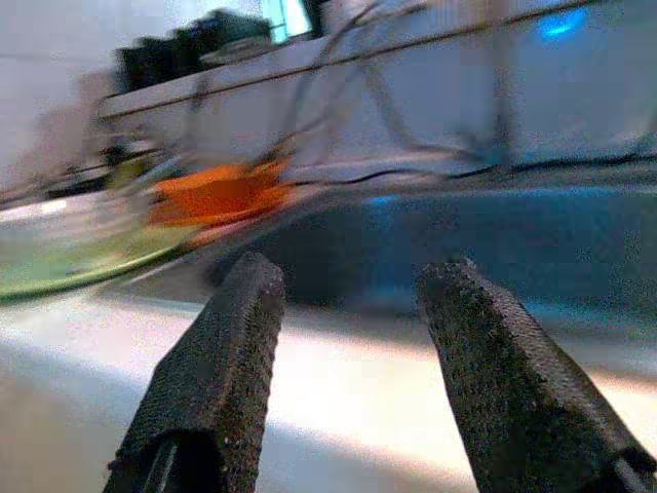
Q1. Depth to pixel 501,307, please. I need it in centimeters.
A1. around 7.5 cm

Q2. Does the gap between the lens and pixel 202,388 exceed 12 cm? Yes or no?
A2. no

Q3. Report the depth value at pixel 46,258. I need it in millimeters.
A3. around 371 mm

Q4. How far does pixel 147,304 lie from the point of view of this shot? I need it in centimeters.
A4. around 30.0 cm

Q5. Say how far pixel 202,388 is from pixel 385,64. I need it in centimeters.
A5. around 60.5 cm

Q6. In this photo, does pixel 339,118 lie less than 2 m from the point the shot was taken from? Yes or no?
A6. yes

